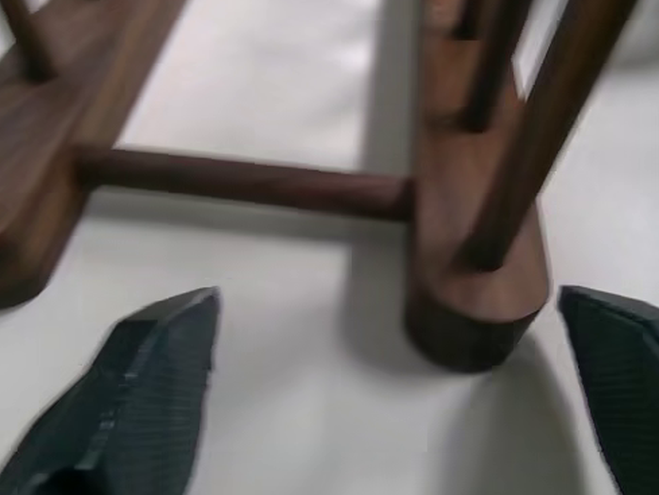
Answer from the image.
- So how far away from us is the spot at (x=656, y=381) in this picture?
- Looks like 70 mm.
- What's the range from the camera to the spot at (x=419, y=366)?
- The camera is 99 mm from the spot at (x=419, y=366).
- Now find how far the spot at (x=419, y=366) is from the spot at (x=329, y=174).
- roughly 43 mm
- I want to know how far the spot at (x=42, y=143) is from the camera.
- The depth is 109 mm.
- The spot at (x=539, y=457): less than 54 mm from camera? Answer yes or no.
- No.
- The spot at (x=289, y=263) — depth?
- Looks like 111 mm.
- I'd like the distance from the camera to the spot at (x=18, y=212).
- The spot at (x=18, y=212) sits about 98 mm away.
